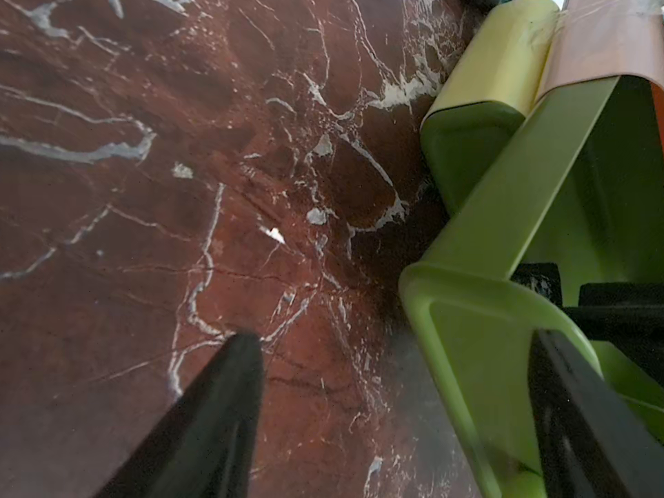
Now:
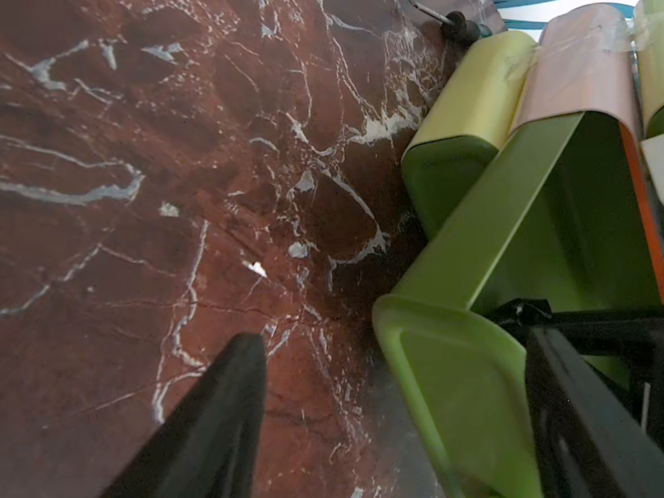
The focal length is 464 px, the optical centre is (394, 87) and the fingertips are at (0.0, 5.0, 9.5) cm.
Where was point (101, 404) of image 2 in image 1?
[114, 373]
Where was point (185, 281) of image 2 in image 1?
[200, 246]
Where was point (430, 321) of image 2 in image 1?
[464, 291]
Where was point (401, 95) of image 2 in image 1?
[420, 60]
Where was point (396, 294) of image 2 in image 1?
[426, 263]
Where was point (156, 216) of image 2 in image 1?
[168, 177]
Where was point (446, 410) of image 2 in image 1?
[472, 380]
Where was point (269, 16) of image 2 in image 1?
out of view
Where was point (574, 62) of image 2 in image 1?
[604, 26]
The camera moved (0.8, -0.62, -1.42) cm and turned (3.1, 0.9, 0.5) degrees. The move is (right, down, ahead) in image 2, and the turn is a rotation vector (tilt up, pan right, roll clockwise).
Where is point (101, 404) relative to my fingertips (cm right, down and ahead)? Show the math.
In image 1: (114, 373)
Lens distortion: small, but non-square pixels can throw off triangulation
Depth: about 14.2 cm
Right of the camera: about -9.0 cm
Down from the camera: about 9.1 cm
Offset = (right, down, depth) - fingertips = (-9.0, 9.1, 14.2) - (0.0, 5.0, 9.5) = (-9.0, 4.1, 4.7) cm
Between the fingers? no
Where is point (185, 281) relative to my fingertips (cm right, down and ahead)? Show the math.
In image 1: (200, 246)
Lens distortion: small
Without the rotation = (200, 246) rotated by (-3.1, -0.9, -0.5) degrees = (189, 278)
Disparity in x = 189 - 185 = 4 px, too small to triangulate
Depth: about 17.2 cm
Right of the camera: about -7.8 cm
Down from the camera: about 6.7 cm
Offset = (right, down, depth) - fingertips = (-7.8, 6.7, 17.2) - (0.0, 5.0, 9.5) = (-7.8, 1.7, 7.7) cm
Between the fingers? no
